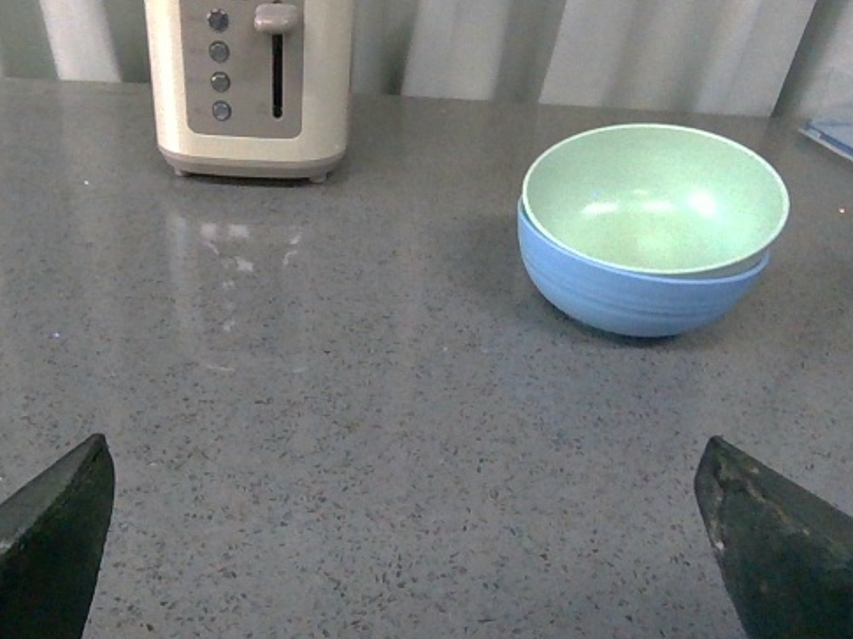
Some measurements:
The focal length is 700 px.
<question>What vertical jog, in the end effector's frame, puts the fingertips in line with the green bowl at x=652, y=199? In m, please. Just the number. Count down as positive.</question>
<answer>0.086</answer>
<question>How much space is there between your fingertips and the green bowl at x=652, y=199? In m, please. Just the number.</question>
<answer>0.395</answer>
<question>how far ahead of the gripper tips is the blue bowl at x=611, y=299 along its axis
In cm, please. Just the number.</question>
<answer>23.2</answer>
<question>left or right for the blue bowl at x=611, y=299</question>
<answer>right</answer>
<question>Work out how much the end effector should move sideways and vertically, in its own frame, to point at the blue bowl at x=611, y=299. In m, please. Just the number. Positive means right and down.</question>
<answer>[0.132, 0.101]</answer>
